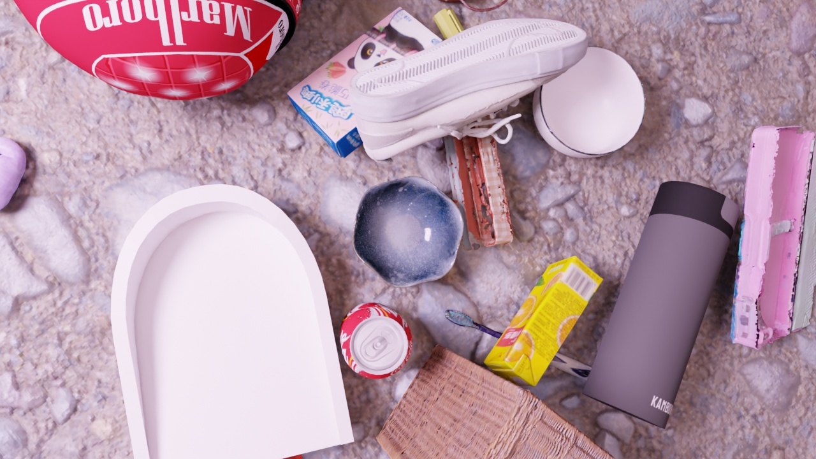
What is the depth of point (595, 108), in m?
0.590
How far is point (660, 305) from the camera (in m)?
0.563
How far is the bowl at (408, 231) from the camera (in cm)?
59.2
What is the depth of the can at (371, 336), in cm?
55.7
